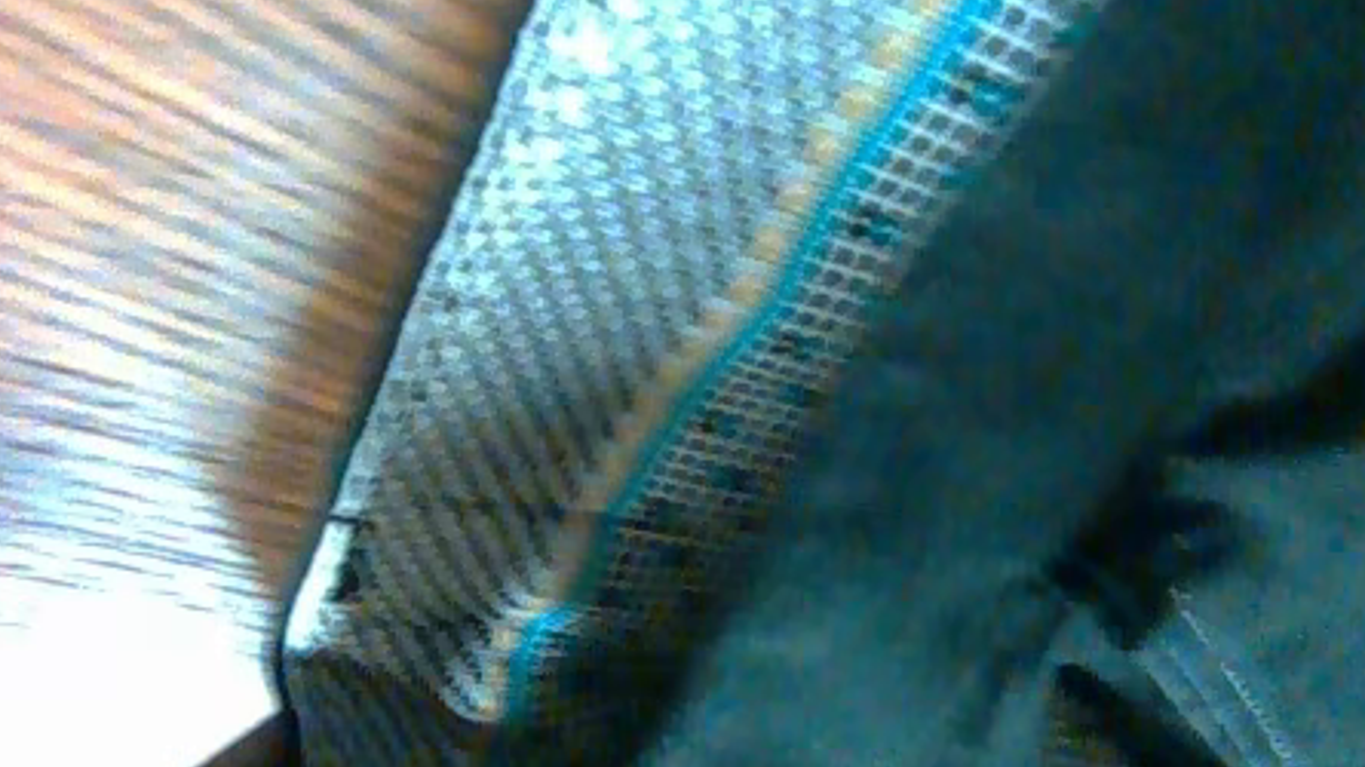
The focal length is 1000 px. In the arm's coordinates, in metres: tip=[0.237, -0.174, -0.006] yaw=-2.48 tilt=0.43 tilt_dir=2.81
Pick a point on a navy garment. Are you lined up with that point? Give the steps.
Navy garment: pixel (1234, 302)
Spot straight below the gripper: (698, 720)
Error right in the picture ≈ 0.048 m
Error up in the picture ≈ 0.036 m
Picture right, in the arm's axes = (cos(yaw), sin(yaw)) = (cos(-2.48), sin(-2.48)) = (-0.789, -0.614)
Picture up, in the arm's axes = (-sin(yaw), cos(yaw)) = (0.614, -0.789)
Move = error right * picture right + error up * picture up = 0.048 * (-0.789, -0.614) + 0.036 * (0.614, -0.789) = (-0.016, -0.058) m
Target = tip + move = (0.237, -0.174) + (-0.016, -0.058) = (0.221, -0.232) m
Distance to move = sqrt((-0.016)^2 + (-0.058)^2) = 0.060 m
Lined up (within 0.02 m)? 0.060 >= 0.02, so no
